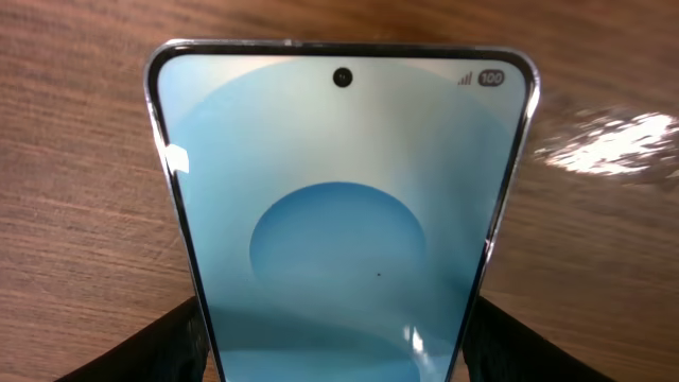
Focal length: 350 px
Q: depth of the surface at (x=445, y=245)
[A] 0.054 meters [B] 0.121 meters [C] 0.081 meters
A: [C] 0.081 meters
Q: Which one is less deep in the scene, the surface at (x=213, y=123) or the surface at (x=568, y=192)?
[A] the surface at (x=568, y=192) [B] the surface at (x=213, y=123)
A: [B] the surface at (x=213, y=123)
Q: How far does the camera sit from the surface at (x=109, y=64)?
[A] 0.078 meters [B] 0.041 meters
A: [A] 0.078 meters
Q: How far do you reckon the surface at (x=213, y=123) is from the surface at (x=109, y=64)?
[A] 0.033 meters [B] 0.066 meters
A: [A] 0.033 meters
